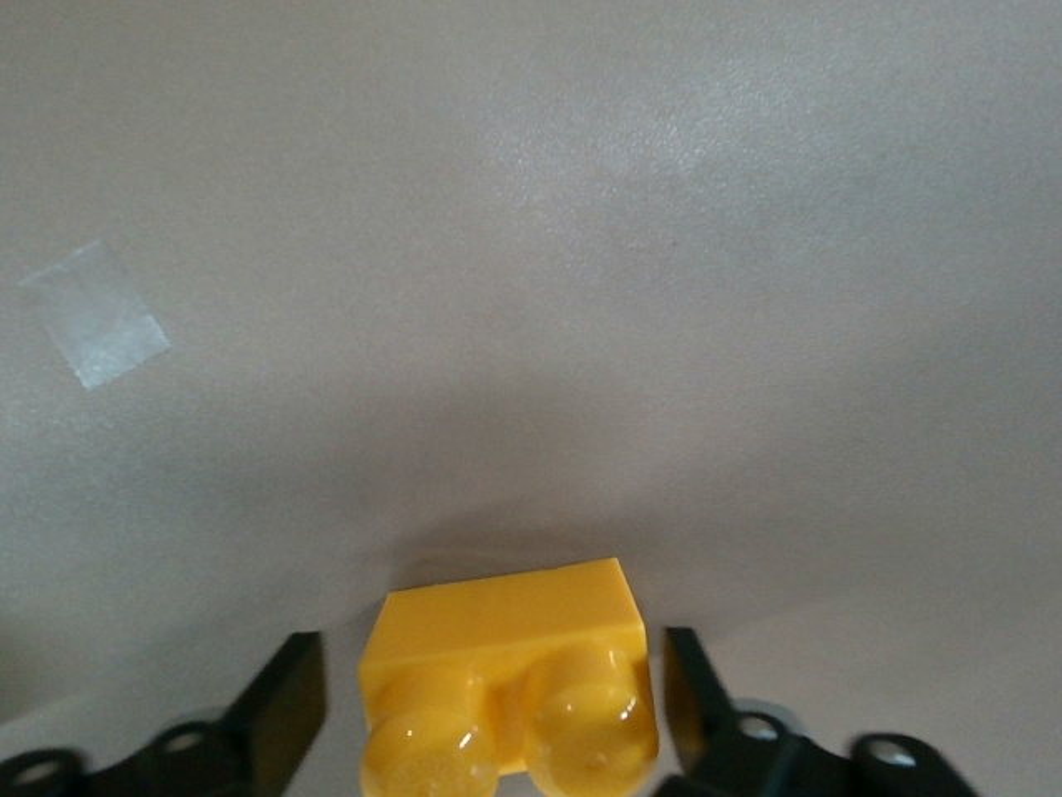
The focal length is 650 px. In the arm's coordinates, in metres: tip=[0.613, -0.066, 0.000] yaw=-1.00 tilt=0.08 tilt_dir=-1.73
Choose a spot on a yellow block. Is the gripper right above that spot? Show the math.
Yellow block: at (506, 673)
Going straight down, the gripper lands at: (495, 649)
Offset right in the picture ~ 0.002 m
Offset up in the picture ~ 0.009 m (measured parallel to the ground, though from here the point appears below the landing spot)
Picture right, in the arm's axes = (cos(yaw), sin(yaw)) = (cos(-1.00), sin(-1.00)) = (0.540, -0.841)
Picture up, in the arm's axes = (-sin(yaw), cos(yaw)) = (0.841, 0.540)
Move = offset right * picture right + offset up * picture up = 0.002 * (0.540, -0.841) + 0.009 * (0.841, 0.540) = (0.009, 0.003) m
Target = tip + move = (0.613, -0.066) + (0.009, 0.003) = (0.622, -0.063) m
Length of the move = sqrt(0.009**2 + 0.003**2) = 0.009 m
Lined up (within 0.02 m)? 0.009 < 0.02, so yes
